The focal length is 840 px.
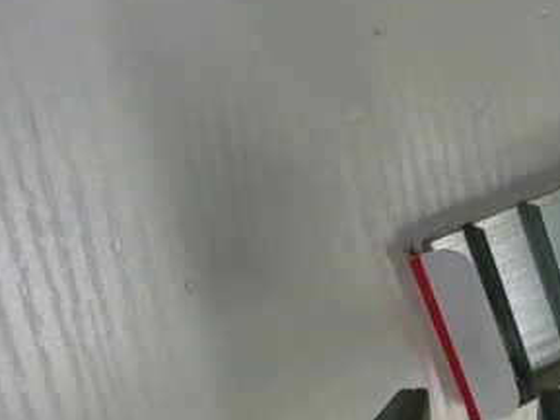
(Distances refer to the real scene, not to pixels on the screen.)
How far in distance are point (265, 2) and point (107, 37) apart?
28mm

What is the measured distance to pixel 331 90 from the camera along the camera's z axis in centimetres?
16.6

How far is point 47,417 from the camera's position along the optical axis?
16.7 centimetres

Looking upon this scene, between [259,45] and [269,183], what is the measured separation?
0.083 ft

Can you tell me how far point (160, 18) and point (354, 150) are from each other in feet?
0.14

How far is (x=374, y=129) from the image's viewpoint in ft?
0.55

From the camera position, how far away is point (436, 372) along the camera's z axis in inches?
6.80

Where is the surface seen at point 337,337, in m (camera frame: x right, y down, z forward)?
(0.012, 0.026, 0.170)

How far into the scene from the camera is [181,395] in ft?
0.55

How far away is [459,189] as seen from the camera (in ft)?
0.56

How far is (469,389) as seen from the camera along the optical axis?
0.16 metres

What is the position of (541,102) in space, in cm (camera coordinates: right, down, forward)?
(5.4, -2.3, 16.9)

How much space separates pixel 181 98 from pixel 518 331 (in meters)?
0.08

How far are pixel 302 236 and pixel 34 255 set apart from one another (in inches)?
1.86

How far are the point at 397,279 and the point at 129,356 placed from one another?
0.05m

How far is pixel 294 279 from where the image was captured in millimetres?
168

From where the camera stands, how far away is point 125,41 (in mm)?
162

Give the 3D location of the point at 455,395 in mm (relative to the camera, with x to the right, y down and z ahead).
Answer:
(37, 39, 173)
